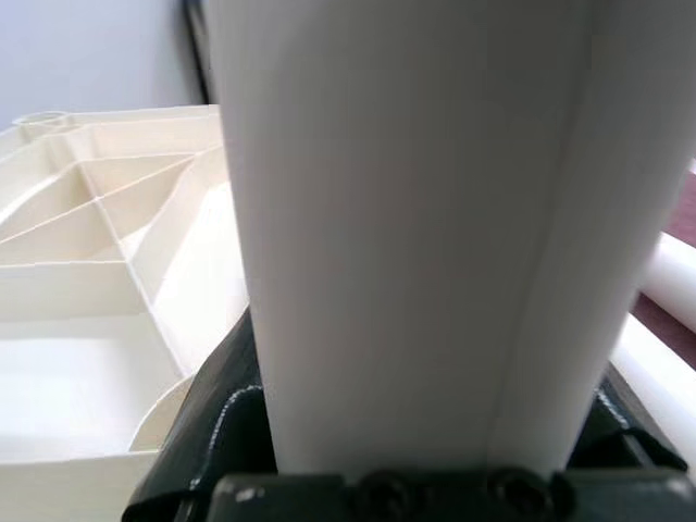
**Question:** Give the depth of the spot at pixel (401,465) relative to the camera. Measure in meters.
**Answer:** 0.066 m

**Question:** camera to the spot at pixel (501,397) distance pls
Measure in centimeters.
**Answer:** 6.1 cm

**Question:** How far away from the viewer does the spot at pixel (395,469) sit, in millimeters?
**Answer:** 66 mm

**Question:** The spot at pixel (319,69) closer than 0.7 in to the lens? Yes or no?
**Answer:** no

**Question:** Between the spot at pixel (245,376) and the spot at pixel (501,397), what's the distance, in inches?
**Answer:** 1.4 in

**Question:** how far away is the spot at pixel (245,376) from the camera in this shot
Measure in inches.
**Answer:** 2.5 in

